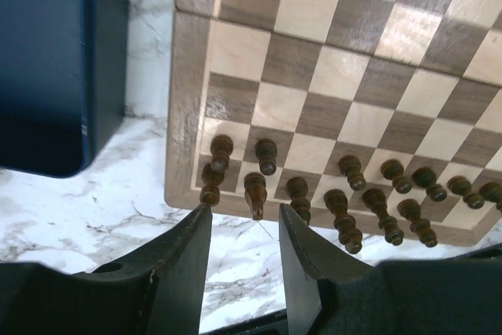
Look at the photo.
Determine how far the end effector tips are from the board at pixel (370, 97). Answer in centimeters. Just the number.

11.2

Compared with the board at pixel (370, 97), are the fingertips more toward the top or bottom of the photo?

bottom

